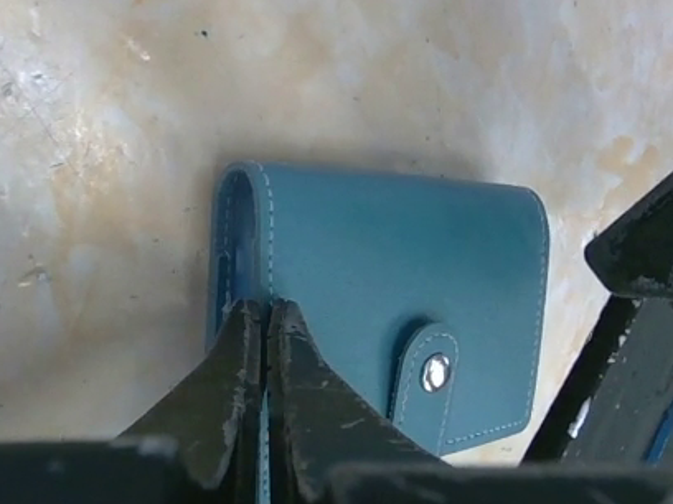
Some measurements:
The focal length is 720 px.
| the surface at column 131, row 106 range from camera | 0.139m |
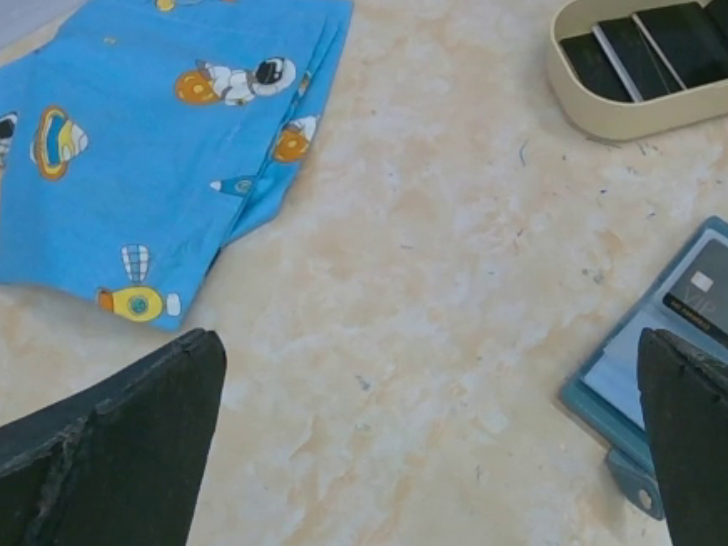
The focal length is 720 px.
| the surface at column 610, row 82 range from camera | 0.470m |
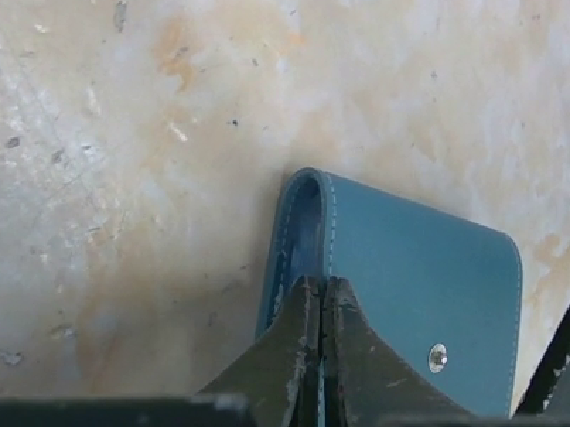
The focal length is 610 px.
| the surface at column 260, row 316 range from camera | 0.159m |
